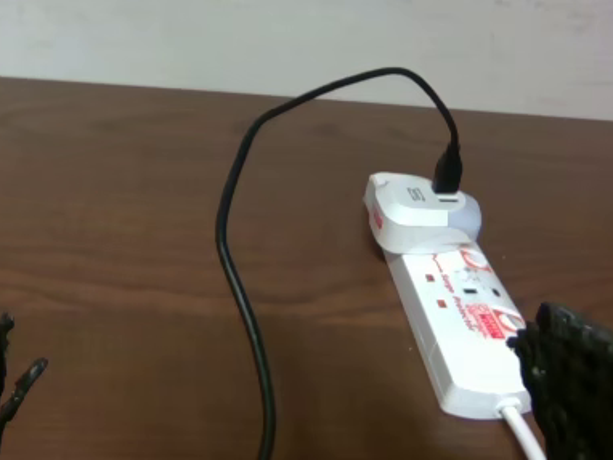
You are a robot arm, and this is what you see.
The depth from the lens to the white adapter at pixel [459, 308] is 309 mm.
